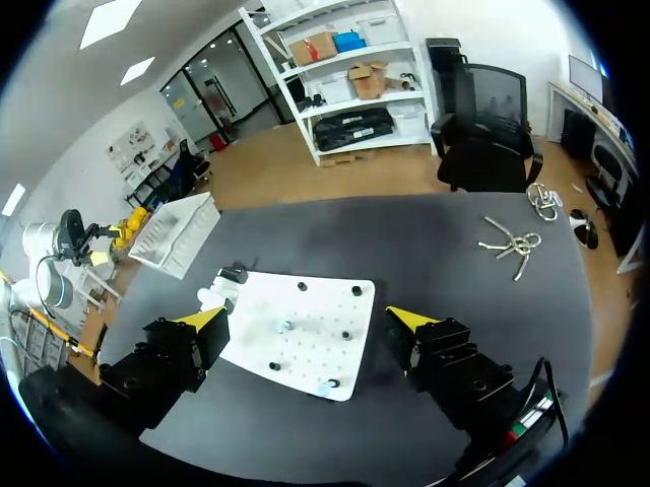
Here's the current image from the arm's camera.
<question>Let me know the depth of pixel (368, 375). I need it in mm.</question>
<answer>201 mm</answer>
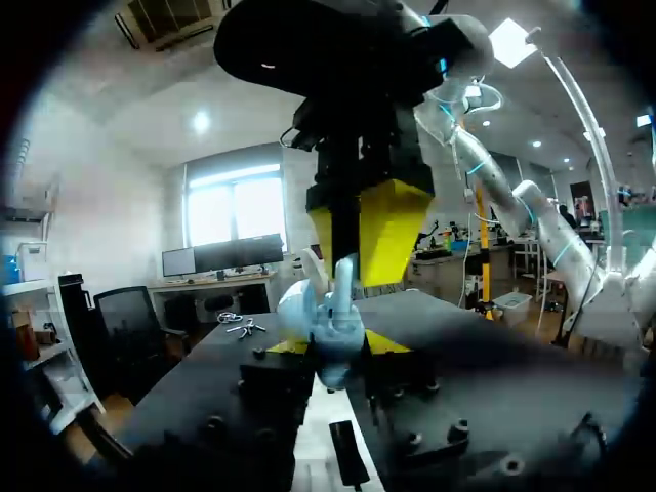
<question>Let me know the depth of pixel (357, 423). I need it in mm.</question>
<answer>182 mm</answer>
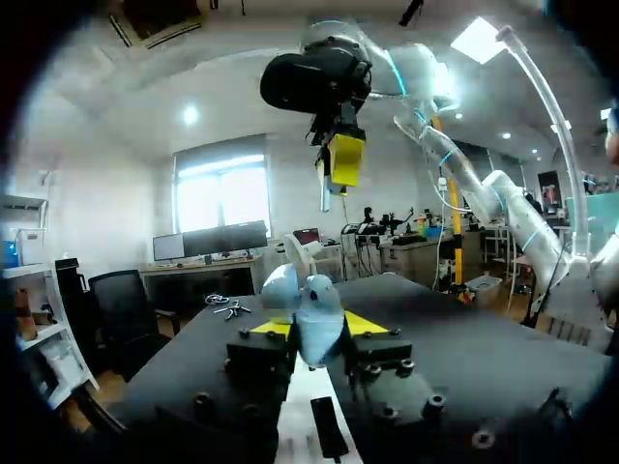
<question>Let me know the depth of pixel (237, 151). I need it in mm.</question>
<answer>2662 mm</answer>
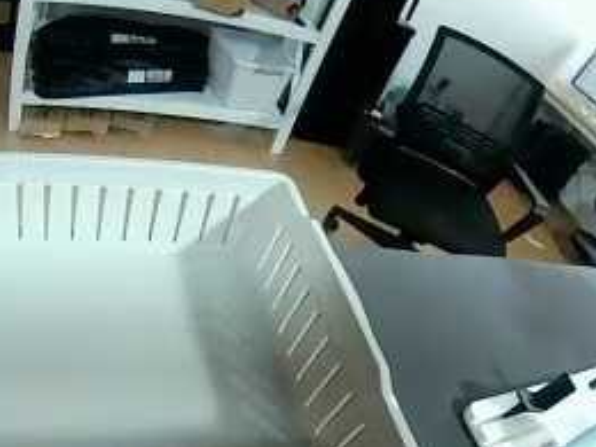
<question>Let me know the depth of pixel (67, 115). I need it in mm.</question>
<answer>1758 mm</answer>
